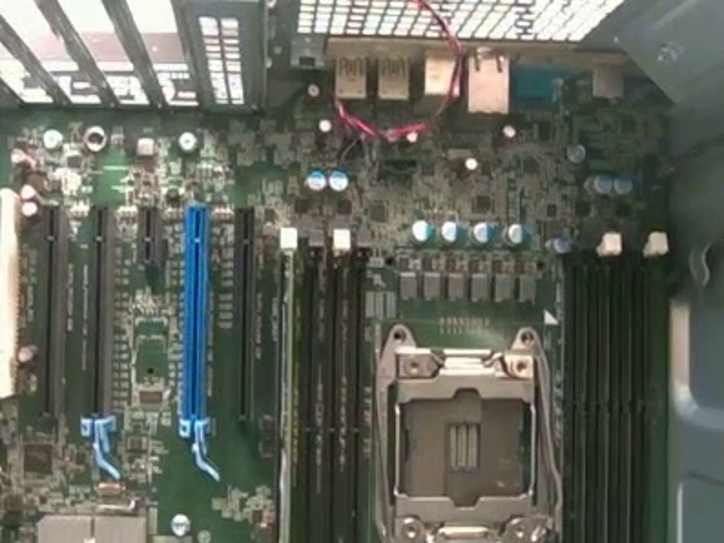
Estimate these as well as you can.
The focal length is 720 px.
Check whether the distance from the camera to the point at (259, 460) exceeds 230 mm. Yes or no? Yes
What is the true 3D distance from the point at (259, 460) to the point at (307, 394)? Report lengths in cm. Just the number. 3.5
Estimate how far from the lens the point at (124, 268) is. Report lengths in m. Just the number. 0.301
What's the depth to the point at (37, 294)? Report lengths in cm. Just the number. 29.3
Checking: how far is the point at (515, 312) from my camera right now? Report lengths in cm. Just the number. 32.4
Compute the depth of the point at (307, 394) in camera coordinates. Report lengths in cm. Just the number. 30.5
